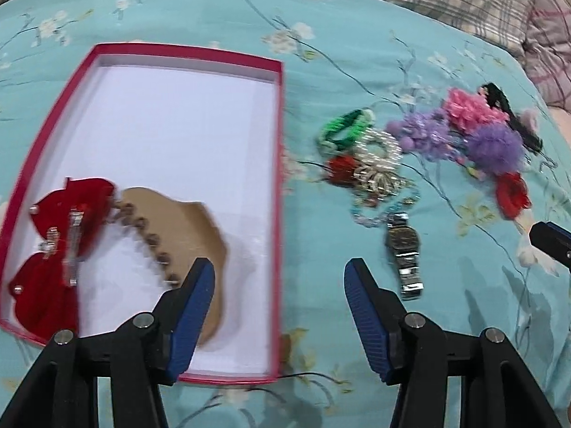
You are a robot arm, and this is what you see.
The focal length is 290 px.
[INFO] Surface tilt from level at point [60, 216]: 21 degrees
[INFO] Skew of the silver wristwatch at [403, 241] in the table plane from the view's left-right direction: 86 degrees
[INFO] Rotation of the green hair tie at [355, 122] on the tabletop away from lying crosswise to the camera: 51 degrees
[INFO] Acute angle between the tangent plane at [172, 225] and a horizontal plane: 7 degrees
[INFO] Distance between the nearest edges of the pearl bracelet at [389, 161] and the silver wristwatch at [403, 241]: 4.2 cm
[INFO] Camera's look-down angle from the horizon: 62 degrees
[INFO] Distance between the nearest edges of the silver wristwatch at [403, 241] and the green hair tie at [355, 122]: 7.3 cm
